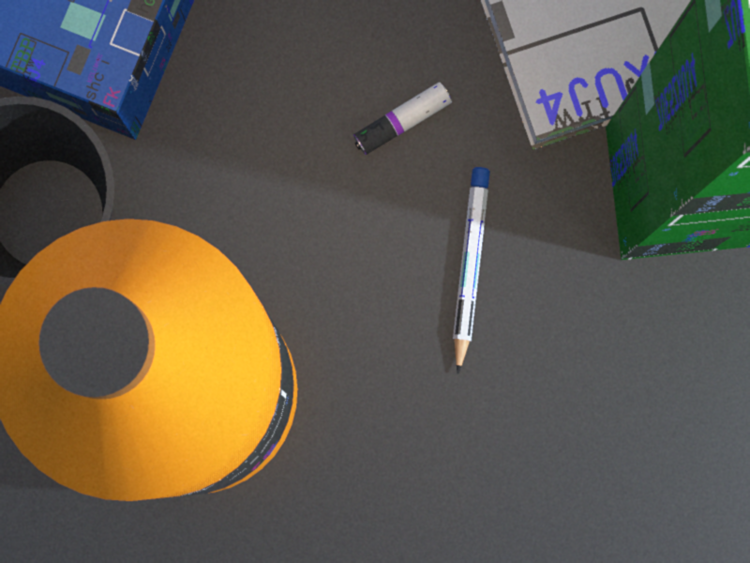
which is nearer, the pencil at pixel <471, 262> or the bottle at pixel <142, 365>
Answer in a sentence.
Between the pencil at pixel <471, 262> and the bottle at pixel <142, 365>, the one more in the foreground is the bottle.
How far into the scene is the cup at pixel <47, 179>, counting from the camera in cm? Answer in a sentence.
The distance between the lens and the cup at pixel <47, 179> is 85.3 centimetres.
If I'm looking through this camera, how far away is the battery at pixel <402, 118> in cm? Answer in a sentence.
The camera depth at the battery at pixel <402, 118> is 85.0 centimetres.
For this image, is the spot at pixel <40, 438> less than 35 centimetres away from the camera? True or false?
false
Tell me the distance from the viewpoint to the spot at pixel <667, 5>. Measure in cm. Answer in a sentence.
As far as I can tell, the spot at pixel <667, 5> is 84.0 centimetres from the camera.
In this picture, how far from the camera is the spot at pixel <704, 159> in cm? Answer in a sentence.
The camera depth at the spot at pixel <704, 159> is 63.5 centimetres.
